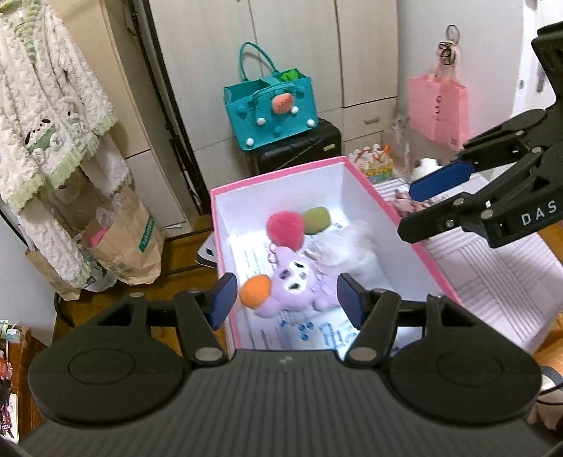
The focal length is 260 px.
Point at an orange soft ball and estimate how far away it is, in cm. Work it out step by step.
Pixel: (255, 290)
Edges: (245, 281), (266, 299)
Apparent size = √((266 − 245)² + (299 − 281)²) = 28 px
Real size ≈ 3.5 cm
Depth = focal length × real size ÷ apparent size = 260 × 3.5 ÷ 28 = 32.5 cm
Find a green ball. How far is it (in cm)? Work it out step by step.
Pixel: (316, 220)
Edges: (304, 223), (330, 217)
Apparent size = √((330 − 304)² + (223 − 217)²) = 27 px
Real size ≈ 4.1 cm
Depth = focal length × real size ÷ apparent size = 260 × 4.1 ÷ 27 = 39.5 cm
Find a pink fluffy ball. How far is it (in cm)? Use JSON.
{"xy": [284, 227], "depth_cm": 38.7}
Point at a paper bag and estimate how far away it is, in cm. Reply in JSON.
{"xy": [130, 239], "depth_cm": 89.0}
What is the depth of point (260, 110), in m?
0.804
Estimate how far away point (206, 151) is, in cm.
101.7
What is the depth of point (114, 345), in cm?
5.4
